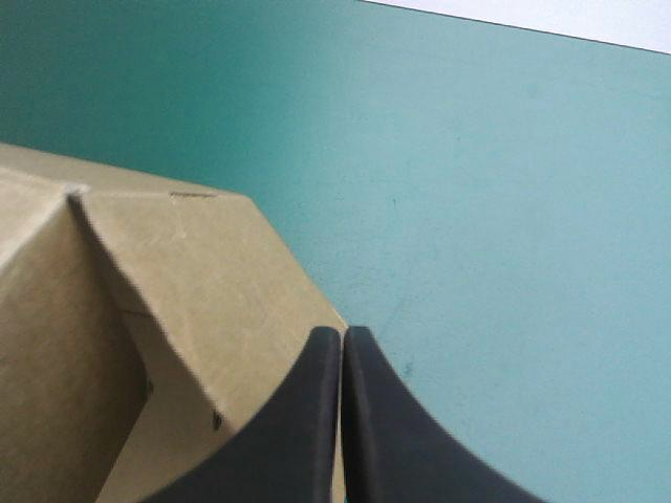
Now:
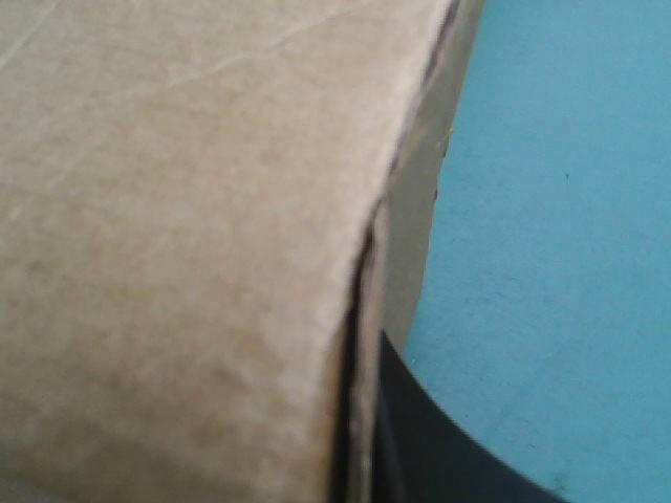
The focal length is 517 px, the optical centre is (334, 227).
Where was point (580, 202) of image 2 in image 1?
[403, 215]
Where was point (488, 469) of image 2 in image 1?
on the gripper
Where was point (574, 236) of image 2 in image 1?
[402, 236]
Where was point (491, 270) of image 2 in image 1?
[361, 266]
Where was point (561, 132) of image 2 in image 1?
[388, 174]
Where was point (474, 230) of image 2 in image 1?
[348, 244]
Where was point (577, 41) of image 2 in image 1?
[390, 110]
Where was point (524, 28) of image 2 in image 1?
[358, 106]
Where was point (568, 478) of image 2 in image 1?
[412, 364]
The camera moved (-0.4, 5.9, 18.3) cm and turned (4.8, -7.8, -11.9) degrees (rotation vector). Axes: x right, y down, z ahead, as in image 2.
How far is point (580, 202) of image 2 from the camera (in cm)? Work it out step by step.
Same point in image 1: (403, 215)
Lens distortion: small
Without the rotation = (403, 215) rotated by (-4.8, 7.8, 11.9) degrees = (473, 281)
Disparity in x = 473 - 580 = -107 px
Pixels from centre = 473 - 334 = 139 px
Depth = (focal length * move right - pixels from centre * move ahead) / disparity = (517 * (-0.4) - 139 * 18.3) / (-107) = (-206.8 - 2543.7) / (-107) = -2750.5 / (-107) = 25.7 cm
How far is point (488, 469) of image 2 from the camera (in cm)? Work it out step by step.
Same point in image 1: it moves with the camera, so can't triangulate
Depth ~ 6.7 cm
